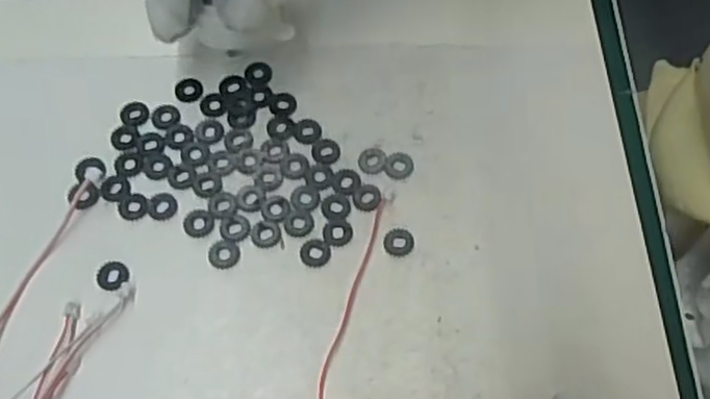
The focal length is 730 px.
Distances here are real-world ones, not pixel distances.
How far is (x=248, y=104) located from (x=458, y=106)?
8.1 centimetres

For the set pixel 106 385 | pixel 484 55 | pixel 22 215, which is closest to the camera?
pixel 106 385

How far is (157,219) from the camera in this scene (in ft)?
0.878

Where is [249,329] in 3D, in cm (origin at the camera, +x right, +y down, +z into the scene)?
(-3.6, 4.4, 24.8)

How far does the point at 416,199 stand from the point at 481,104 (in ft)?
0.159

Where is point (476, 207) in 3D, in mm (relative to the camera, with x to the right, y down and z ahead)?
(44, 3, 263)

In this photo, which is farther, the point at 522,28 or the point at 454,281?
the point at 522,28

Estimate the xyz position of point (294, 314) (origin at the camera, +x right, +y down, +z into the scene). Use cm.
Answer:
(-2.1, 4.0, 25.0)

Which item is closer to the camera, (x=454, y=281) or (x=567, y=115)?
(x=454, y=281)

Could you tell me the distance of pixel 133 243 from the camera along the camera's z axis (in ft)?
0.863

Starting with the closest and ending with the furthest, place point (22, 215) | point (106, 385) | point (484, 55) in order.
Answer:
point (106, 385), point (22, 215), point (484, 55)

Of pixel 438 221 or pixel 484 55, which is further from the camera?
pixel 484 55

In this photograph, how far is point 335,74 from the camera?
0.293m

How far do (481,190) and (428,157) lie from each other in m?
0.024

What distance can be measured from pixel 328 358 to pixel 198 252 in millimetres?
60

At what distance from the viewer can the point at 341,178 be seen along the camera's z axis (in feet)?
0.893

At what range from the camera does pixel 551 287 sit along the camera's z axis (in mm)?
250

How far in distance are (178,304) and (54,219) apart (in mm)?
56

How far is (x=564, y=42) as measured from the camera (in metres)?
0.297

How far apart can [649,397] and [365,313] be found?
3.86 inches

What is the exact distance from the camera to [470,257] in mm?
255

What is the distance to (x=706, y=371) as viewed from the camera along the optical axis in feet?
1.055

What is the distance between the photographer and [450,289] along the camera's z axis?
0.823 ft
